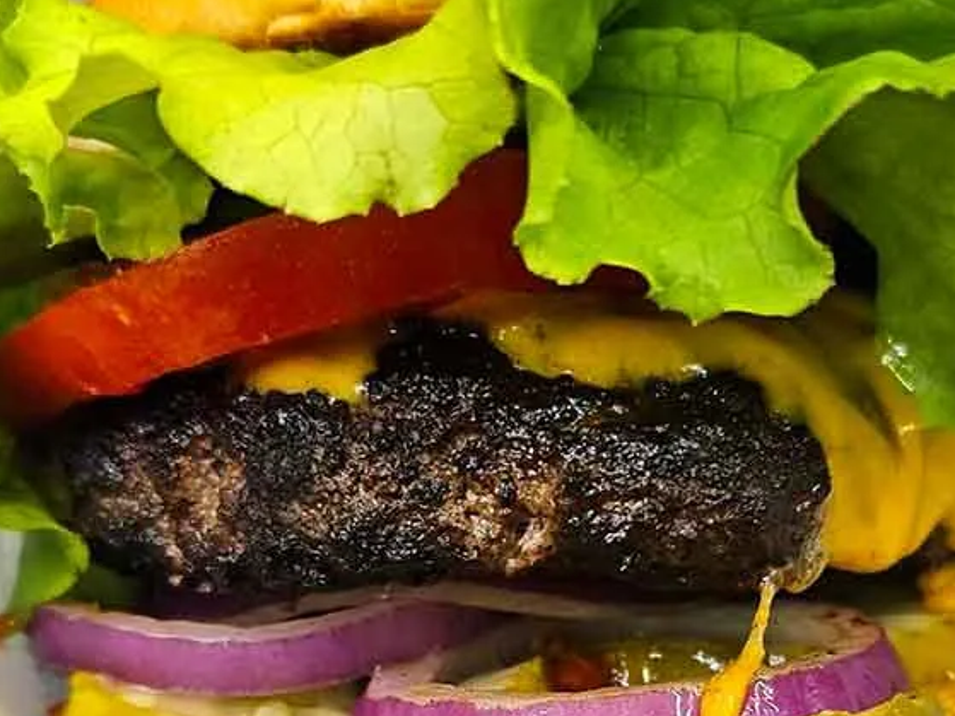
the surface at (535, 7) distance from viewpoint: 29 cm
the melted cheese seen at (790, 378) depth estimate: 32 cm
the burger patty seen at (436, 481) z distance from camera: 32 cm
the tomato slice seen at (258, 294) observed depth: 31 cm
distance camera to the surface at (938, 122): 31 cm
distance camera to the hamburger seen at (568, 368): 32 cm
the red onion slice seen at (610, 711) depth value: 32 cm
